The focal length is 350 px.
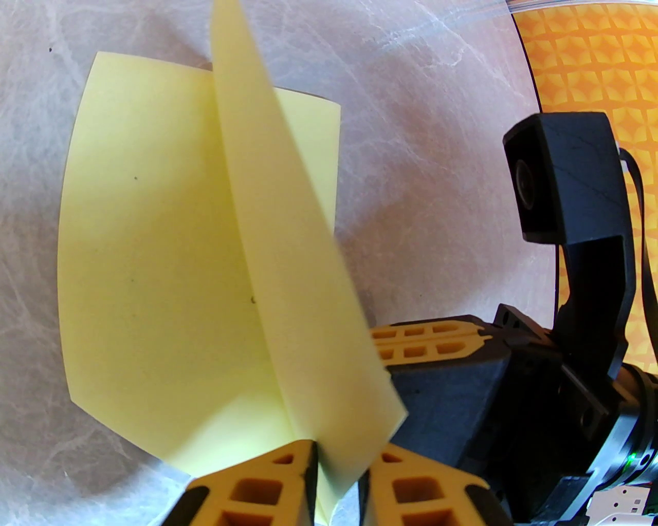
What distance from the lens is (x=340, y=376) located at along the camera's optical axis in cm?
8.5

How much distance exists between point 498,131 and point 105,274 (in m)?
0.313

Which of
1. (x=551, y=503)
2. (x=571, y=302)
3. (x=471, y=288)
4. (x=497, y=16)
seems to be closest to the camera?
(x=551, y=503)

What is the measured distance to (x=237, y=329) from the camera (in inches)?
4.29

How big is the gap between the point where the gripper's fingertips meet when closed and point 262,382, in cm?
3.1

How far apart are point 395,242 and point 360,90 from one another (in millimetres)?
74

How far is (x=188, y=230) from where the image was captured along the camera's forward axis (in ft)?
0.316

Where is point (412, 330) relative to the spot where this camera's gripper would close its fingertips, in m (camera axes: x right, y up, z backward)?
(0.037, 0.025, -0.037)

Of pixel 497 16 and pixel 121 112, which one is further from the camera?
pixel 497 16

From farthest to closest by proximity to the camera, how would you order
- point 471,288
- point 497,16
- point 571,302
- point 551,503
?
point 497,16, point 471,288, point 571,302, point 551,503

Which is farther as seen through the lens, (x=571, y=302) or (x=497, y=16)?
(x=497, y=16)

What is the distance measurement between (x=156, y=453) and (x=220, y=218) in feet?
0.261

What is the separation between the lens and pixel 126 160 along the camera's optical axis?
8.0cm

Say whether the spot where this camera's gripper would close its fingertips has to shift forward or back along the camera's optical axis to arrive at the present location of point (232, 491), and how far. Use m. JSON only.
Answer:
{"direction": "back", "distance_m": 0.031}

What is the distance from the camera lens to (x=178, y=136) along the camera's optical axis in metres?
0.090

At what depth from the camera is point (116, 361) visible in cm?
8.2

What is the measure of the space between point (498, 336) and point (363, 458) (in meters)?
0.061

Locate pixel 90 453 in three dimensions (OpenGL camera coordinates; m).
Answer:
(-0.072, -0.054, -0.074)

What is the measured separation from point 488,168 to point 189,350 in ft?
0.810

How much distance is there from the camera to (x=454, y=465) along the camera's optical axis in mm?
93

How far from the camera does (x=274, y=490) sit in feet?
0.229

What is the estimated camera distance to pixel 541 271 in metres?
0.384

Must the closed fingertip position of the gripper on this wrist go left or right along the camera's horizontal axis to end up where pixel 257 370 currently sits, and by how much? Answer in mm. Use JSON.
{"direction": "left", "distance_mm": 19}

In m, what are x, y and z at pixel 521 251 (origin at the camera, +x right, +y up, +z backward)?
(0.194, 0.025, -0.307)

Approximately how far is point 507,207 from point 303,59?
0.231m

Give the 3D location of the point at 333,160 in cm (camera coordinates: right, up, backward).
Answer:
(0.2, 4.6, -13.3)

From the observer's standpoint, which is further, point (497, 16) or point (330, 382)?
point (497, 16)
